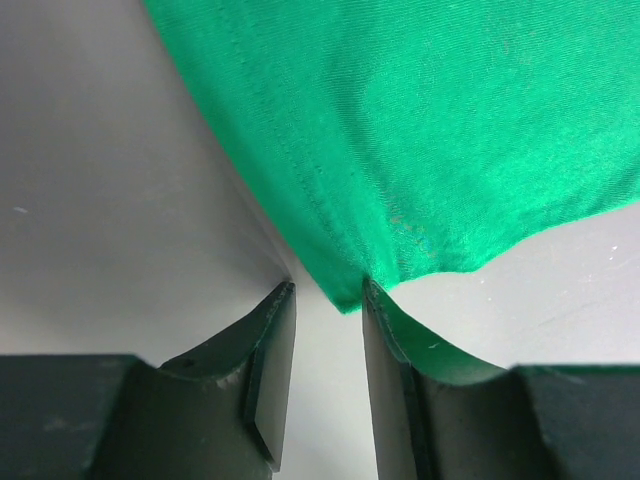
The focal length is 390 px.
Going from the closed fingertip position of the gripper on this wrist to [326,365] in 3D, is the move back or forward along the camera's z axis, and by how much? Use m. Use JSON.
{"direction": "forward", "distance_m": 0.043}

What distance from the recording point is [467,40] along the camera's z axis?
0.354 ft

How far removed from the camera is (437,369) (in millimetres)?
39

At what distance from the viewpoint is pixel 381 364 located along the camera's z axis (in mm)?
79

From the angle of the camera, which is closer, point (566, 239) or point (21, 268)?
point (21, 268)

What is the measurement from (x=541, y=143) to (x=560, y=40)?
0.112ft

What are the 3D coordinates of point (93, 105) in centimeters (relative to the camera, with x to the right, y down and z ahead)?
(-5.8, -3.4, 9.7)

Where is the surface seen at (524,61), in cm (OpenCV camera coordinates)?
(6.0, -5.4, 11.5)

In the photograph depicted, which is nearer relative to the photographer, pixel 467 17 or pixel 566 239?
pixel 467 17

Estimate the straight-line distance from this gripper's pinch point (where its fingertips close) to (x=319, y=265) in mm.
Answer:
11

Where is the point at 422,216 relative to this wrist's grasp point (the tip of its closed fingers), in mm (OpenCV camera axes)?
(35, -28, -7)

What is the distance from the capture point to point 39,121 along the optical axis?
9.6 cm

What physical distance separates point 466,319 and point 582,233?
0.065 metres

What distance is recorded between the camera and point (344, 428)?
0.240 metres

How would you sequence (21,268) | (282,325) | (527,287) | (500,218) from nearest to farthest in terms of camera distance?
(282,325) < (21,268) < (500,218) < (527,287)

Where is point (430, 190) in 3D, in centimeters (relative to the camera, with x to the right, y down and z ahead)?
(3.7, -1.8, 13.7)

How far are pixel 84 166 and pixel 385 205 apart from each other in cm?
9.3

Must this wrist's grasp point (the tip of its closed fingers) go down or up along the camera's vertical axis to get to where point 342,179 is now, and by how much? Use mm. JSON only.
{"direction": "up", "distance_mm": 39}

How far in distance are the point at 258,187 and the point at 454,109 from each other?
0.065 m

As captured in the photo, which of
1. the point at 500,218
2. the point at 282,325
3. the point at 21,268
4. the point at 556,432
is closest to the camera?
the point at 556,432

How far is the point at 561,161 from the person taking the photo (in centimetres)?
14.3

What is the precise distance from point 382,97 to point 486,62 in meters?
0.032

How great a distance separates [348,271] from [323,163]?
0.046m

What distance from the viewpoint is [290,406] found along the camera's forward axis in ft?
0.682

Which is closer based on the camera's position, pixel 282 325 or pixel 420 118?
pixel 282 325

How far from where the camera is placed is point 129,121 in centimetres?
10.1

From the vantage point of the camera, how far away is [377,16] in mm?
99
